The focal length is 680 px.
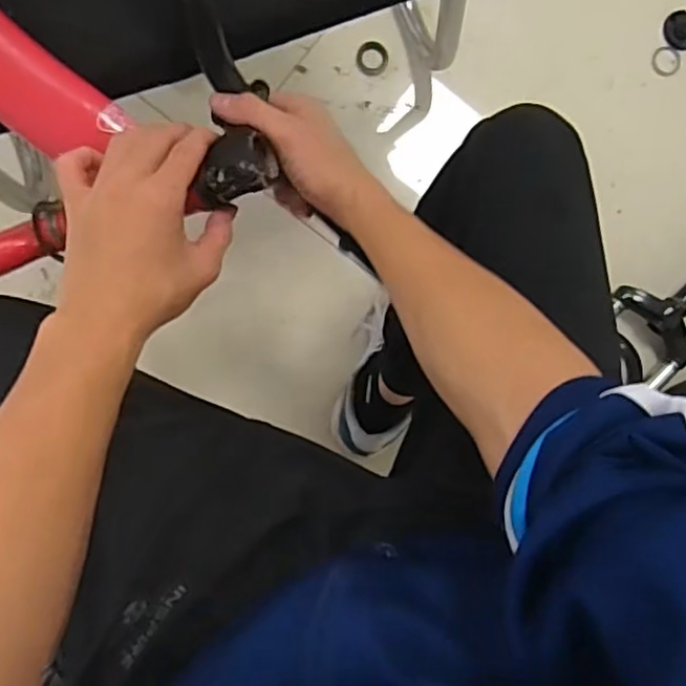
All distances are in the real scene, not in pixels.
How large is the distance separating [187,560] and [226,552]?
0.081ft

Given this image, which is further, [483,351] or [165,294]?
[165,294]

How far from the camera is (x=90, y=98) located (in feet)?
1.52

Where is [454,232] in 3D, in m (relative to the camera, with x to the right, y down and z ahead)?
(0.084, -0.082, 0.499)

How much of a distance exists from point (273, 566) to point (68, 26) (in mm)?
379

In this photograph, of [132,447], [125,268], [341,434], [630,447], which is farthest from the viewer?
[341,434]

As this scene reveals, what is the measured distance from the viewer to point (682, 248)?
0.92 meters

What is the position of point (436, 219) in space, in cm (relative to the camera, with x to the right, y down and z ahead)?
(7.4, -9.6, 52.4)

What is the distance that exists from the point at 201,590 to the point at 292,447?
0.13 m

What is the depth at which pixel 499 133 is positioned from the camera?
1.626ft

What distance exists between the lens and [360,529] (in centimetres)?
47.1

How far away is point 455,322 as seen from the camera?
1.226 feet

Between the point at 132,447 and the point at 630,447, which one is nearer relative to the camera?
the point at 630,447

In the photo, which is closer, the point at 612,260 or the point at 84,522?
the point at 84,522

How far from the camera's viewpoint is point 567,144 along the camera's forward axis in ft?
1.64

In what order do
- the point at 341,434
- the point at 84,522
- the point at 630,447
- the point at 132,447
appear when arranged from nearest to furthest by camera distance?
the point at 630,447 → the point at 84,522 → the point at 132,447 → the point at 341,434

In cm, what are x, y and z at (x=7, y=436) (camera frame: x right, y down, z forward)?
(-16.2, 4.6, 35.4)

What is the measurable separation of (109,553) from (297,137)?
29.9 centimetres

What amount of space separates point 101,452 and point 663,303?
79.2 centimetres

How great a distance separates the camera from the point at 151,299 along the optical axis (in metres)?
0.42

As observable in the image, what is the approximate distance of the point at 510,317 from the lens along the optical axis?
36.0 cm

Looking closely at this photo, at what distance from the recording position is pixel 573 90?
974 mm

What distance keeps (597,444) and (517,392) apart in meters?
0.07
